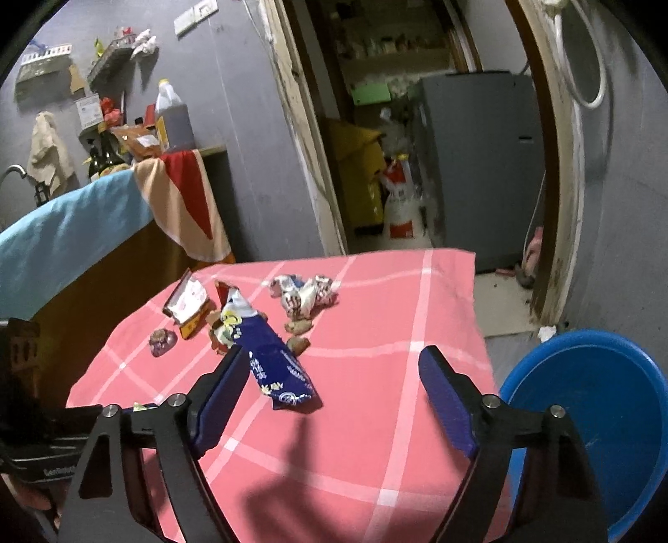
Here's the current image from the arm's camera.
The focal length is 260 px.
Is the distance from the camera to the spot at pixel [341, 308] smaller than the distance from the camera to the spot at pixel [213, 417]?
No
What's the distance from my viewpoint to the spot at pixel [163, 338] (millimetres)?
254 mm
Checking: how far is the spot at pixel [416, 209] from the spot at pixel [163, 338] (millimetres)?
1476 mm
